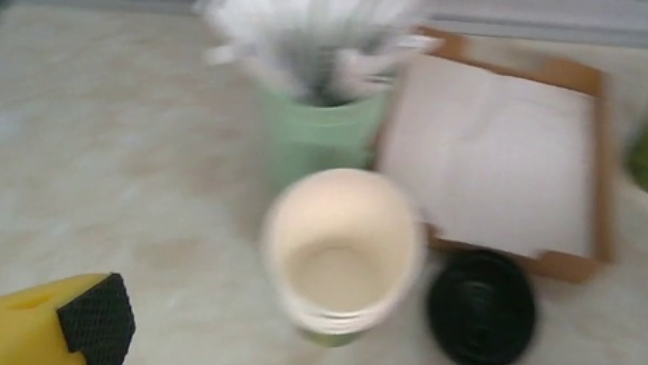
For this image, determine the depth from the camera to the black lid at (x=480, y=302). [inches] about 17.2 in
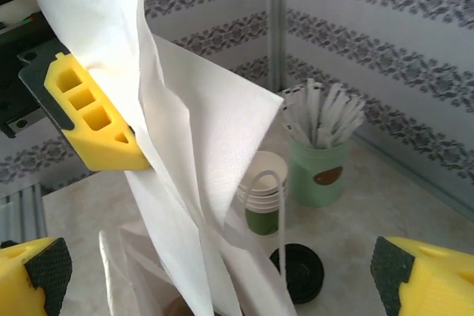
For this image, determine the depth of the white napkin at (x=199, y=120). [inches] about 4.9 in
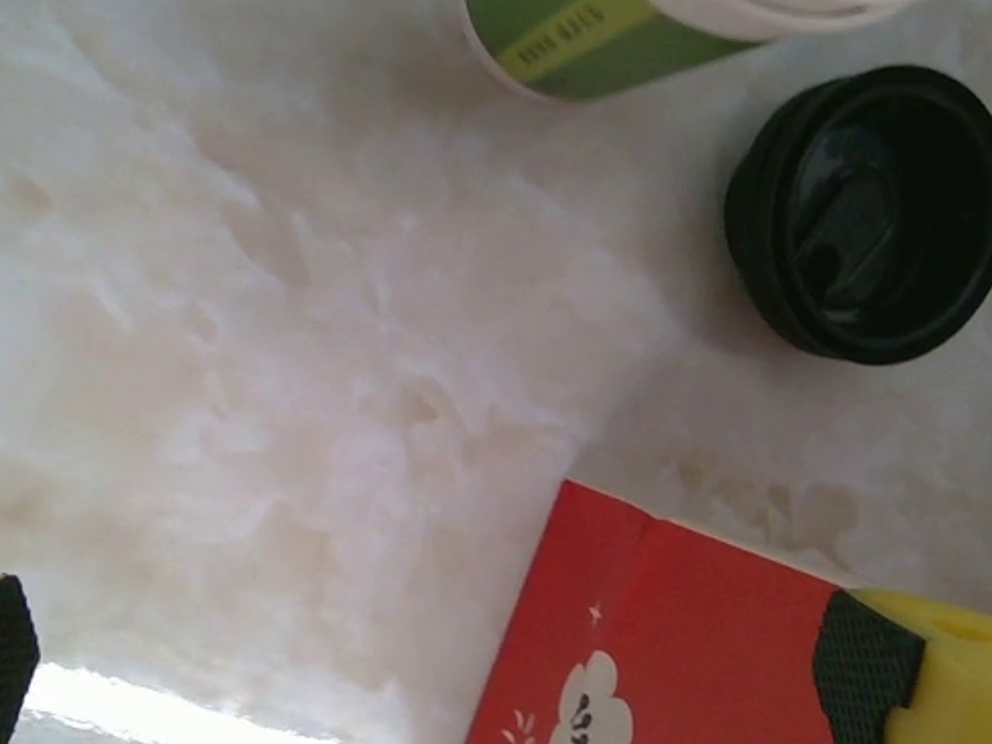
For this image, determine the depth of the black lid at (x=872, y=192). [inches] about 10.0 in
